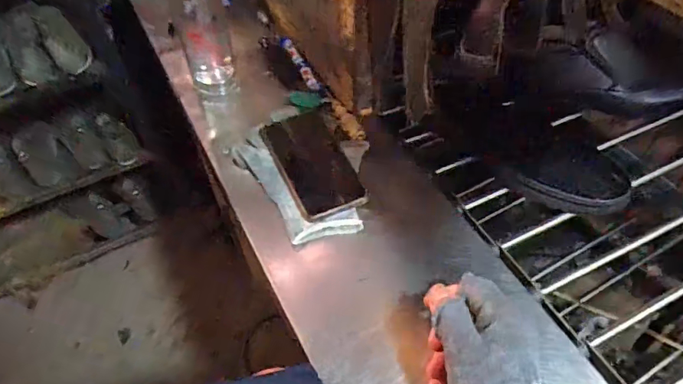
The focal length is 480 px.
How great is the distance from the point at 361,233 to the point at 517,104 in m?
0.284

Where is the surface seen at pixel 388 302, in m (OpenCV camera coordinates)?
(0.046, 0.109, 0.472)

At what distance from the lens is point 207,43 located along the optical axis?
596 mm

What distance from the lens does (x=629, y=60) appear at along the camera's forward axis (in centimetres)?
61.2

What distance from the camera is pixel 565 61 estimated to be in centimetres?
61.5

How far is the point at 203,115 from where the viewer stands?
63.9 cm

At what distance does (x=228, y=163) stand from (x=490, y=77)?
0.347m

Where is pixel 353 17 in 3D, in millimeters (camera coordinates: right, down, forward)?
(13, -191, 525)

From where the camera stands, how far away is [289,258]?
491mm

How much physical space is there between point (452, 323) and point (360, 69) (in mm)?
320

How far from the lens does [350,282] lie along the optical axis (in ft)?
1.578

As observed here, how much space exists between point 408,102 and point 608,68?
26.6 cm

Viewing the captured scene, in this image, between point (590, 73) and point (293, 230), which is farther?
point (590, 73)

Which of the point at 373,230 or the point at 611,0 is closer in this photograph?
the point at 373,230

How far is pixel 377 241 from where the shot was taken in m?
0.512

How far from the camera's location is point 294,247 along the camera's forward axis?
0.499 m

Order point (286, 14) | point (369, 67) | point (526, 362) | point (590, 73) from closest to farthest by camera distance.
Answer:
1. point (526, 362)
2. point (369, 67)
3. point (590, 73)
4. point (286, 14)

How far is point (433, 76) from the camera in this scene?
58.8cm

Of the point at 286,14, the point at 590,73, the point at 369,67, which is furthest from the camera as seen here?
the point at 286,14

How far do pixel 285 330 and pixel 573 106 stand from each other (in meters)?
0.468

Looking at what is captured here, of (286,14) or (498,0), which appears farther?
(286,14)

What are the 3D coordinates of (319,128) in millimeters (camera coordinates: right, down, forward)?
(-27, -80, 599)

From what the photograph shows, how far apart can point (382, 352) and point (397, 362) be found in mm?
17
